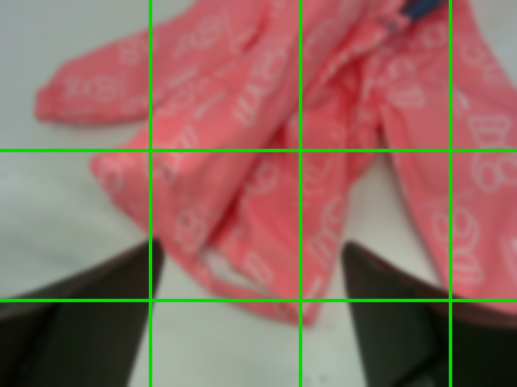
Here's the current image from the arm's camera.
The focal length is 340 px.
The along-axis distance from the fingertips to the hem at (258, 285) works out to 0.074 meters.
